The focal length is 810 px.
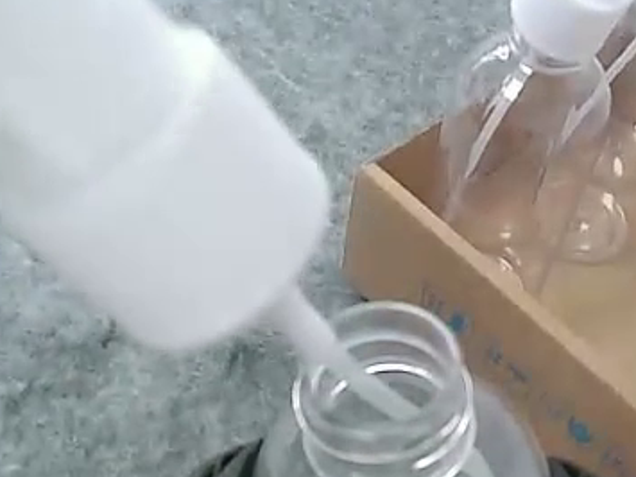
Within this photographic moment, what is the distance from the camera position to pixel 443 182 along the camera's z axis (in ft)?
0.794

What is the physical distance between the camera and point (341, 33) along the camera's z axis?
35.2cm

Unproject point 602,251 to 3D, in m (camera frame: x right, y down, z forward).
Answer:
(0.104, 0.004, 0.286)

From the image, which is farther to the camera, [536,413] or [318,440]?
[536,413]

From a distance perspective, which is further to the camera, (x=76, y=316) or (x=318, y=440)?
(x=76, y=316)

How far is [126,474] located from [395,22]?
0.737ft

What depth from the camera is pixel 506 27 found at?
0.366 m

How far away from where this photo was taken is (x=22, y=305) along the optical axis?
0.848 feet

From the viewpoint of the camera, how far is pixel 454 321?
0.224 meters

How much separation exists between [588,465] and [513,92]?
10.1cm

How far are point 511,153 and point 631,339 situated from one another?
0.099 metres

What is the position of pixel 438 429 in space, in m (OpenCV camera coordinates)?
(0.014, 0.023, 0.094)

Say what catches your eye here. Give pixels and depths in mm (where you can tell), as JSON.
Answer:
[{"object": "clear bottle", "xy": [386, 467]}, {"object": "cardboard box", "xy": [549, 395], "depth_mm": 206}]

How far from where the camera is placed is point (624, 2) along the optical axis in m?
0.170

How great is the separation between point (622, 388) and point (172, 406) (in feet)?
0.419

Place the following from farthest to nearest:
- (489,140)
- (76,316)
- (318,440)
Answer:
(76,316), (489,140), (318,440)

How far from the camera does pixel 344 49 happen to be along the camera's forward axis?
34.6cm

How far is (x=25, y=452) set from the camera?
0.752 ft
